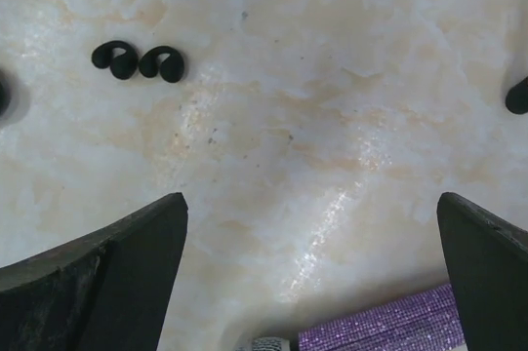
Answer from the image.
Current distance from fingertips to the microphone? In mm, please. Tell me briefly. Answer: Around 159 mm, I'd say.
